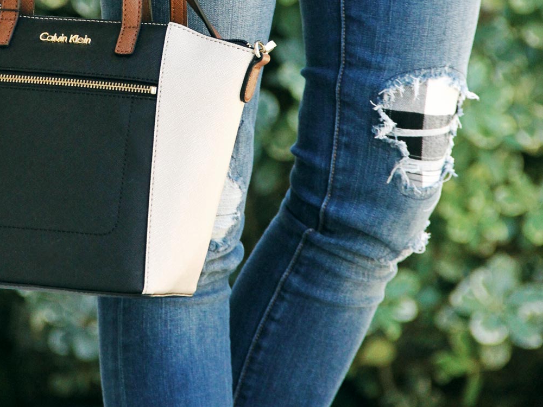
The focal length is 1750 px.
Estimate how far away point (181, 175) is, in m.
1.261
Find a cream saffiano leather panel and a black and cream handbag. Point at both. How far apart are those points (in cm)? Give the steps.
Cream saffiano leather panel: pixel (191, 153), depth ≈ 126.5 cm
Black and cream handbag: pixel (70, 118), depth ≈ 127.1 cm
Offset in the image plane ≈ 9.1 cm
Depth offset = 127.1 - 126.5 = 0.6 cm
Distance = √(offset in the image plane² + depth offset²) = √(9.1² + 0.6²) = 9.1 cm
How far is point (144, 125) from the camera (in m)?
1.260
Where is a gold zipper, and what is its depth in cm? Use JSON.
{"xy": [55, 81], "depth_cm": 127.9}
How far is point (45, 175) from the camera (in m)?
1.265
